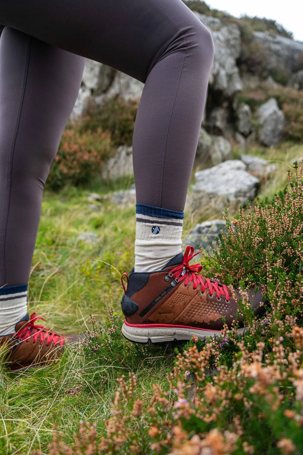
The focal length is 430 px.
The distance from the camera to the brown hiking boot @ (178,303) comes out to 87.6 cm.
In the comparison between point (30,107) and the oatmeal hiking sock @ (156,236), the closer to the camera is the oatmeal hiking sock @ (156,236).
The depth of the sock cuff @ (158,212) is 81.6 cm.
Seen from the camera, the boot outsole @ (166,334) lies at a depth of 88.6 cm.
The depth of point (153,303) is 87.2 cm.
